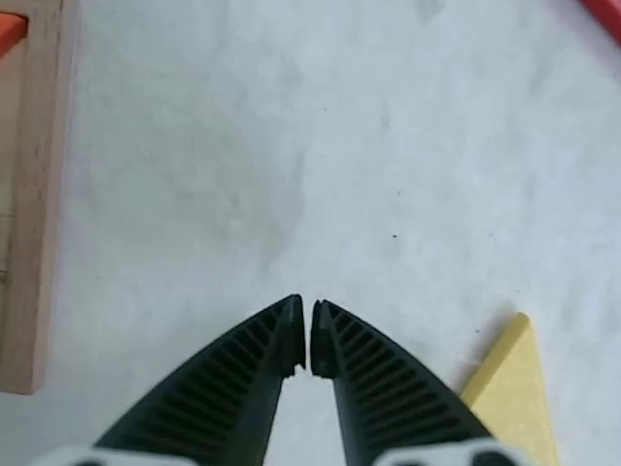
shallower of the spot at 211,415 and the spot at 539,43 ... spot at 211,415
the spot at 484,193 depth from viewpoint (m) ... 0.16
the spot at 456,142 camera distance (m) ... 0.16
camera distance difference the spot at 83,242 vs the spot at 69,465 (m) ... 0.09
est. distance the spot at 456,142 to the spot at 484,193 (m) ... 0.02
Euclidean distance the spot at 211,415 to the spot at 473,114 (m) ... 0.12
